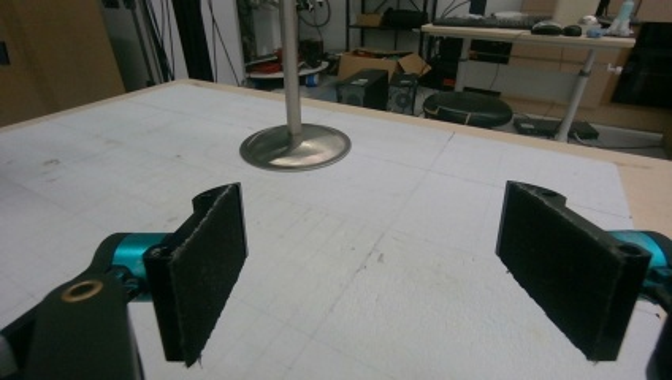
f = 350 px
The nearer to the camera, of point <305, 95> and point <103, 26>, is point <103, 26>.
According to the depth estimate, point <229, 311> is 0.8 ft from the camera.
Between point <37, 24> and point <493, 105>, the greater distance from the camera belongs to point <37, 24>.
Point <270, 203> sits 1.1 ft from the camera.
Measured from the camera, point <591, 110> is 6.9 ft away.
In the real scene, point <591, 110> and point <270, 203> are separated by 8.1 ft, point to point.
